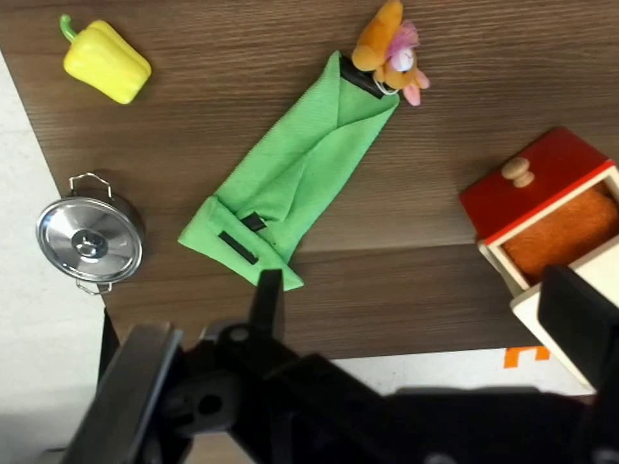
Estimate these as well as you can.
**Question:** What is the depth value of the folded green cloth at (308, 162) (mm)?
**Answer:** Approx. 441 mm

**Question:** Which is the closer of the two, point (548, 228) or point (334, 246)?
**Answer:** Point (548, 228)

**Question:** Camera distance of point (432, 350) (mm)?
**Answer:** Approx. 597 mm

